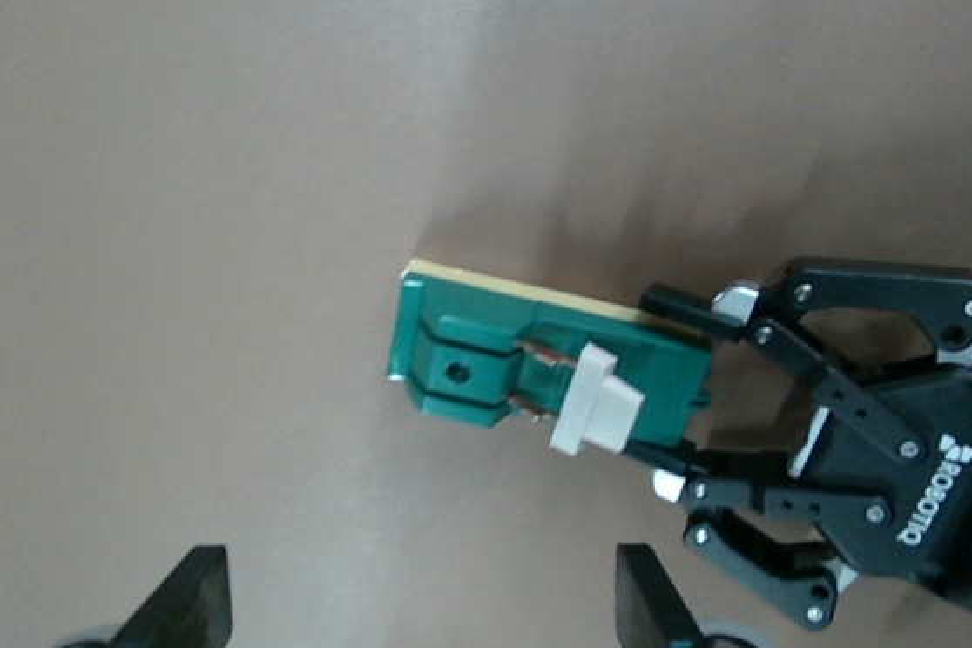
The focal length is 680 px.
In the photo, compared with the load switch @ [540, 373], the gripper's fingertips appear lower.
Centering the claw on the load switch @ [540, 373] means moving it 4.0 centimeters to the right and 3.0 centimeters up.
